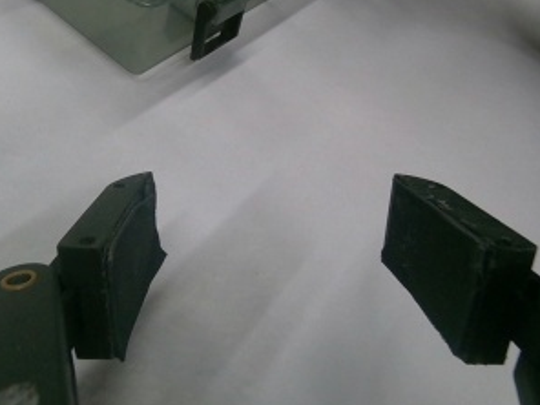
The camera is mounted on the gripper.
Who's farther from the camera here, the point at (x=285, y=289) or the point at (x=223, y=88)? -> the point at (x=223, y=88)
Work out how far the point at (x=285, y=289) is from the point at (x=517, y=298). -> 7.3 centimeters
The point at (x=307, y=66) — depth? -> 18.8 centimeters
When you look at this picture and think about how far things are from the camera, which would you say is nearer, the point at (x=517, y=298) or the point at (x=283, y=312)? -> the point at (x=517, y=298)
